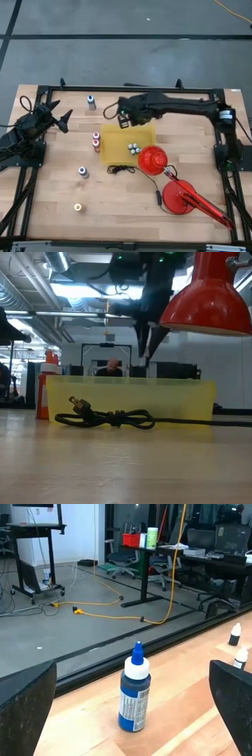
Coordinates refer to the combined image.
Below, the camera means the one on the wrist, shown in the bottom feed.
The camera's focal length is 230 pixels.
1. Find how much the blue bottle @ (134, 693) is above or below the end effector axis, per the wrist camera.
down: 9.3 centimeters
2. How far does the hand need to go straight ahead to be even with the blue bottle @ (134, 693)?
11.5 centimeters
